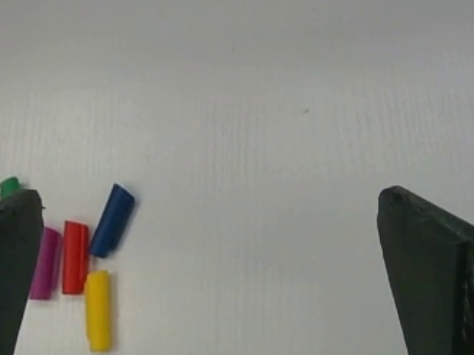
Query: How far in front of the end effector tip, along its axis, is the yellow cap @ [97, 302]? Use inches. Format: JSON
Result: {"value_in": 1.7}
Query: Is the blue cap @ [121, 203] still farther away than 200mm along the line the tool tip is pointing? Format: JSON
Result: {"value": false}
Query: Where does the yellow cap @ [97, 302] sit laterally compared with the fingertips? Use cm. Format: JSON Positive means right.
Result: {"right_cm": -6.0}
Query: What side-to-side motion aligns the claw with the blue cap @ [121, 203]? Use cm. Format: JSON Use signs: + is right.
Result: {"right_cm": -5.0}
